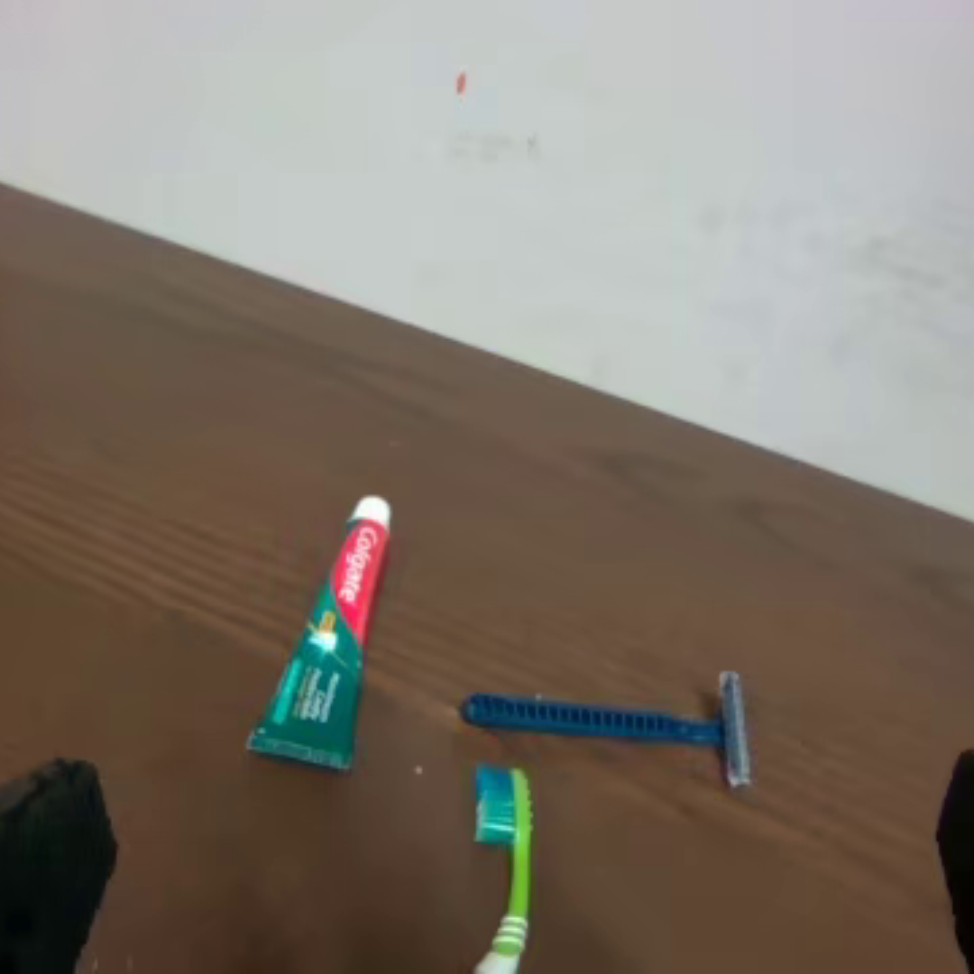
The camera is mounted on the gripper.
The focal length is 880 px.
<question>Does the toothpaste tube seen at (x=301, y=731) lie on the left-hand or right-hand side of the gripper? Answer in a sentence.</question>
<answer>To center on the toothpaste tube seen at (x=301, y=731), the arm must translate left.</answer>
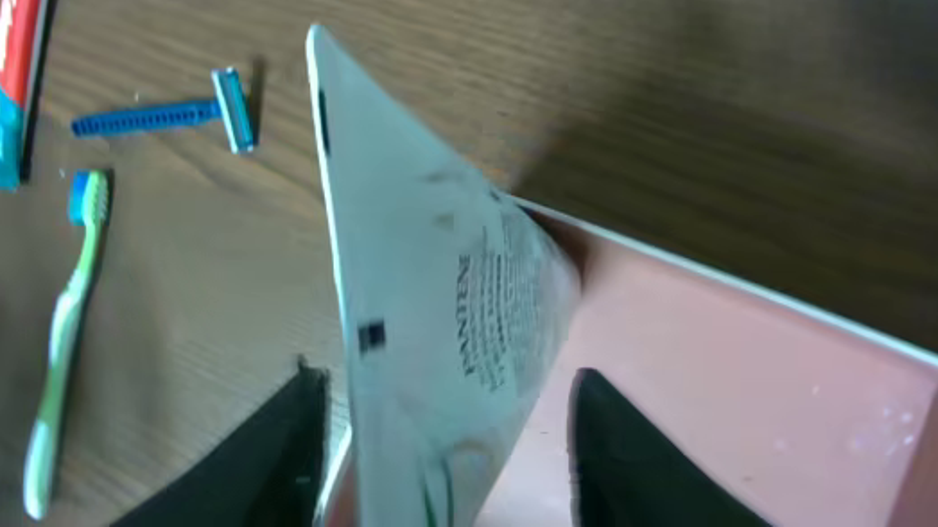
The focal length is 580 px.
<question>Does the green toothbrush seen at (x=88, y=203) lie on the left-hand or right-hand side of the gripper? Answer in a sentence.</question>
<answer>To center on the green toothbrush seen at (x=88, y=203), the arm must translate left.</answer>
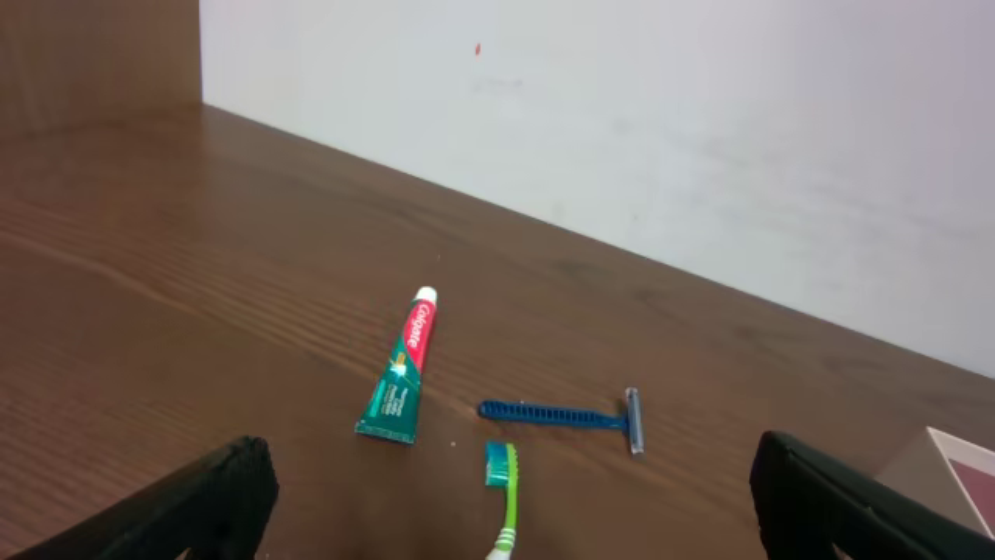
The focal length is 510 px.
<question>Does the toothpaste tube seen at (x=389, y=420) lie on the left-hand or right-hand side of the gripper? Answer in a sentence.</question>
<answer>To center on the toothpaste tube seen at (x=389, y=420), the arm must translate left.</answer>
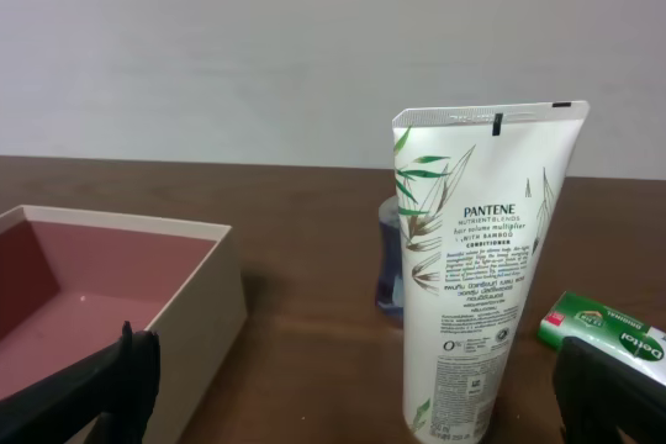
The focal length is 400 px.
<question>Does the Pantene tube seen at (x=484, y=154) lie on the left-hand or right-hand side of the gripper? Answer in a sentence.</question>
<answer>To center on the Pantene tube seen at (x=484, y=154), the arm must translate right.</answer>
